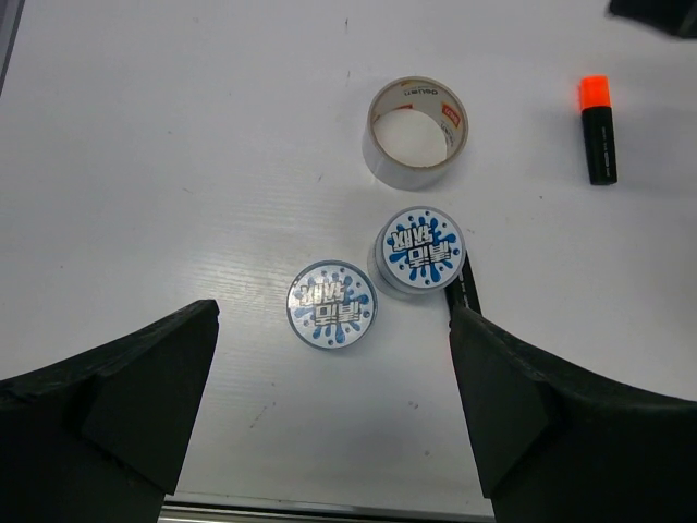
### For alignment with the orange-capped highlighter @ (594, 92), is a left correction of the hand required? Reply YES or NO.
NO

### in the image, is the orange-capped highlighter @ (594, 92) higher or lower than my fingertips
higher

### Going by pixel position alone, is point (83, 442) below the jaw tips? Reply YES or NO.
YES

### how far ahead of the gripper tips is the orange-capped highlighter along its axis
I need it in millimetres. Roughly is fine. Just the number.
300

